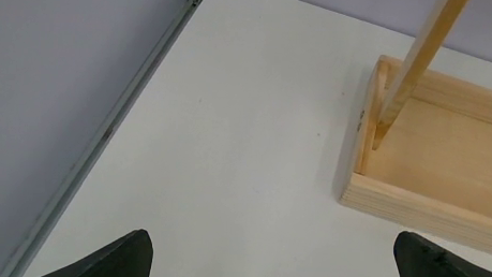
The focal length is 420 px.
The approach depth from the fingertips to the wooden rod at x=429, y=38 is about 0.29 metres.
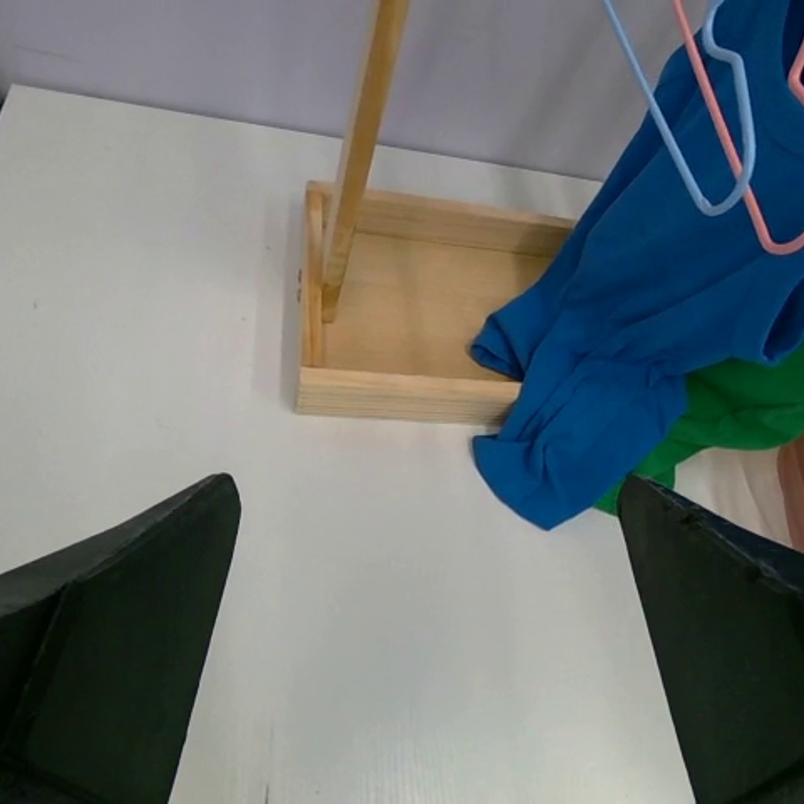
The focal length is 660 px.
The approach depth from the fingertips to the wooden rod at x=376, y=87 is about 0.32 metres.
